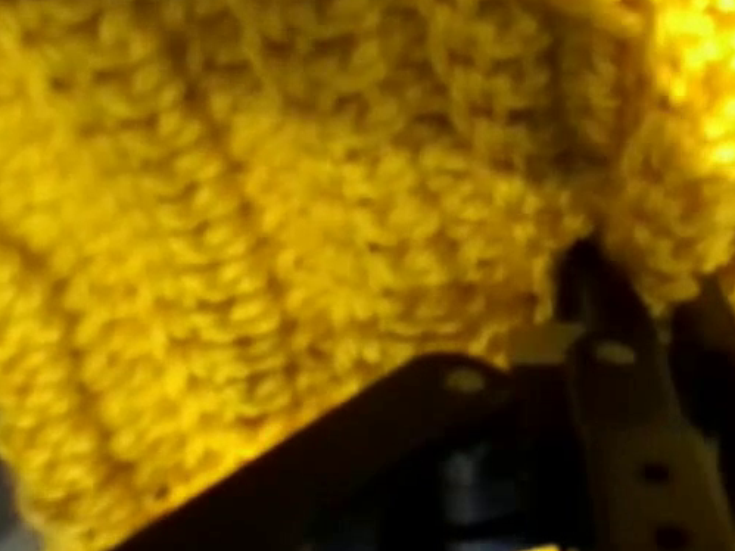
**Question:** Tell me which of the spot at (131, 72) and the spot at (641, 503) is more distant from the lens. Tell me briefly.
**Answer:** That would be the spot at (131, 72).

**Question:** checking depth order, the spot at (217, 472) or the spot at (706, 242) nearer the camera? Tell me briefly.
**Answer:** The closer one is the spot at (706, 242).

**Question:** What's the depth to the spot at (285, 333)? Tell me briefly.
**Answer:** 6 inches or so.

**Question:** How far away does the spot at (149, 179) sit from the point where this was shot? Tell me briefly.
**Answer:** Somewhere near 6 inches.

**Question:** How far from the camera would you say the spot at (505, 176) is? Tell me briefly.
**Answer:** 6 inches or so.

**Question:** What is the Euclidean distance between the spot at (641, 503) and the spot at (149, 179)? Tell me briefly.
**Answer:** roughly 3 inches

**Question:** What's the as-the-crow-flies distance from the spot at (131, 72) to the spot at (505, 176)? Tell me briefly.
**Answer:** It's about 2 inches.

